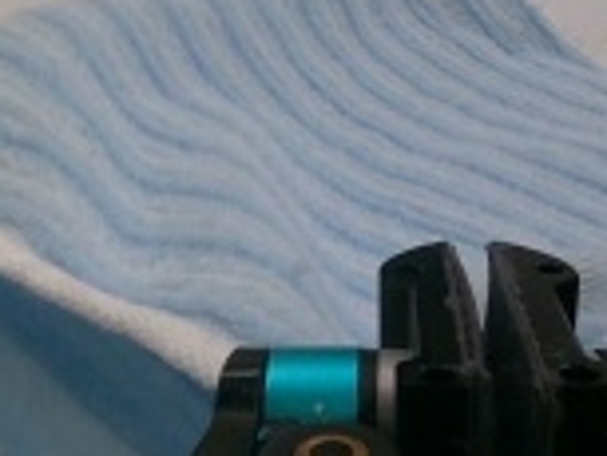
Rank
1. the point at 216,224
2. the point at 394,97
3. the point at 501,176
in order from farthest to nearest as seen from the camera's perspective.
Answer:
the point at 394,97 > the point at 501,176 > the point at 216,224

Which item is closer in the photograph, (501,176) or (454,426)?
(454,426)

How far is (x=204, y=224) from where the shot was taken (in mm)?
215

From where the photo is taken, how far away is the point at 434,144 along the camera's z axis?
0.864 feet

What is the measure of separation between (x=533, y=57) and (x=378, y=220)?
0.123 meters

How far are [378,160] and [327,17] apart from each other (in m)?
0.065

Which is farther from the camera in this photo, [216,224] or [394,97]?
[394,97]

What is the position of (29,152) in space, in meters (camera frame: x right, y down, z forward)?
(-0.064, -0.018, 0.214)

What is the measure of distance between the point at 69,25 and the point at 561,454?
0.658 ft

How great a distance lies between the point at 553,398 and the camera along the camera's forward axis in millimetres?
74

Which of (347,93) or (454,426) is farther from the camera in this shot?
(347,93)

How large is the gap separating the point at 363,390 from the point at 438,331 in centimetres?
1.1

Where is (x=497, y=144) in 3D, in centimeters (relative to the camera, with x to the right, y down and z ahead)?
(6.2, -2.6, 26.9)

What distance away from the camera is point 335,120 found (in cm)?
26.3

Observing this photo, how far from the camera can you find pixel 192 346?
0.450 feet

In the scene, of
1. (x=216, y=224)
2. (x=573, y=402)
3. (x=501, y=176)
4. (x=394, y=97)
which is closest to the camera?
(x=573, y=402)

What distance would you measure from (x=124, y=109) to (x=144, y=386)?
9.5cm

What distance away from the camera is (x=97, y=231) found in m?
0.206

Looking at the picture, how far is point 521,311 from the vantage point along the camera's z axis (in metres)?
0.087

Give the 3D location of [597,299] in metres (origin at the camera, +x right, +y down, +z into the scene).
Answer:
(0.076, 0.019, 0.217)

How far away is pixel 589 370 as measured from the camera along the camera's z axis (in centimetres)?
7.6

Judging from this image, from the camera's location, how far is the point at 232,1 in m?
0.272

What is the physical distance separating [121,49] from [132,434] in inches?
4.64
